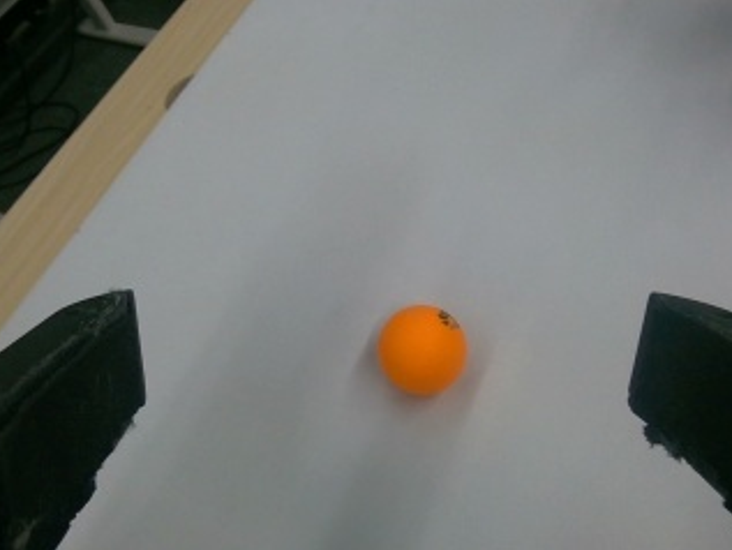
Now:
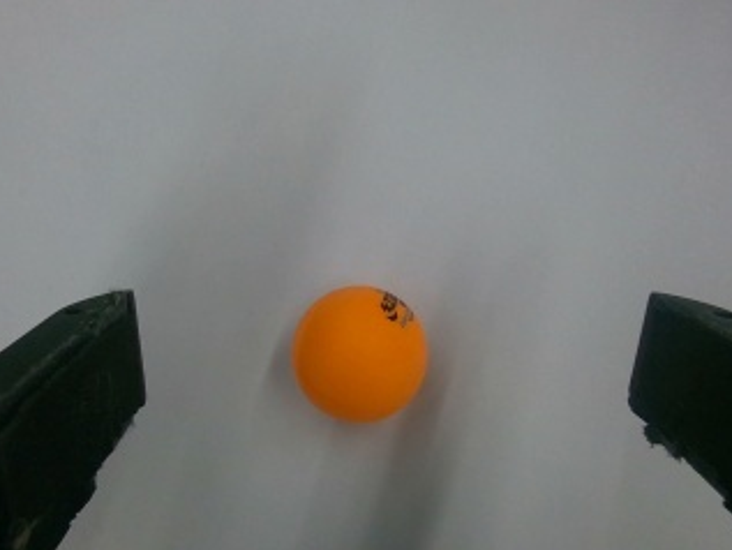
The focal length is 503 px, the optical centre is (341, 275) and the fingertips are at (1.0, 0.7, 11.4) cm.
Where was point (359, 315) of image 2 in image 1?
[421, 320]
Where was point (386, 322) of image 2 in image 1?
[440, 327]
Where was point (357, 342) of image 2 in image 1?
[417, 342]
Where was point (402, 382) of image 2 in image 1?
[449, 369]
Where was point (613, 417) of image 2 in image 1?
[614, 414]
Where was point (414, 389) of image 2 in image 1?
[457, 374]
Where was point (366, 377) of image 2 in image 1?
[423, 361]
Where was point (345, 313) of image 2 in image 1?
[410, 322]
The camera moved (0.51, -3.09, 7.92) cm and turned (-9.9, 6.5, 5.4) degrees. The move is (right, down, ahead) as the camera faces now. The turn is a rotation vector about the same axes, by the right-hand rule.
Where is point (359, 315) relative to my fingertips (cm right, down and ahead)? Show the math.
Match in image 1: (421, 320)
Lens distortion: small
Without the rotation = (421, 320) rotated by (9.9, -6.5, -5.4) degrees = (363, 228)
Shift in y = 228 - 315 = -87 px
Pixels from centre = 228 - 275 = -47 px
Depth = (focal length * move down - pixels from centre * move ahead) / shift = (503 * (-3.09) - (-47) * 7.92) / (-87) = (-1554.27 - (-372.24)) / (-87) = -1182.03 / (-87) = 13.6 cm
Right of the camera = (x - centre x) * depth / focal length = (359 - 341) * 13.6 / 503 = 0.5 cm
Down from the camera = (y - centre y) * depth / focal length = (315 - 275) * 13.6 / 503 = 1.1 cm
Offset = (right, down, depth) - fingertips = (0.5, 1.1, 13.6) - (1.0, 0.7, 11.4) = (-0.5, 0.4, 2.2) cm
Between the fingers? no
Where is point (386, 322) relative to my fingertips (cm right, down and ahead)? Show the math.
Match in image 1: (440, 327)
Lens distortion: small
Without the rotation = (440, 327) rotated by (9.9, -6.5, -5.4) degrees = (382, 233)
Shift in y = 233 - 322 = -89 px
Pixels from centre = 233 - 275 = -42 px
Depth = (focal length * move down - pixels from centre * move ahead) / shift = (503 * (-3.09) - (-42) * 7.92) / (-89) = (-1554.27 - (-332.64)) / (-89) = -1221.63 / (-89) = 13.7 cm
Right of the camera = (x - centre x) * depth / focal length = (386 - 341) * 13.7 / 503 = 1.2 cm
Down from the camera = (y - centre y) * depth / focal length = (322 - 275) * 13.7 / 503 = 1.3 cm
Offset = (right, down, depth) - fingertips = (1.2, 1.3, 13.7) - (1.0, 0.7, 11.4) = (0.2, 0.6, 2.3) cm
Between the fingers? no
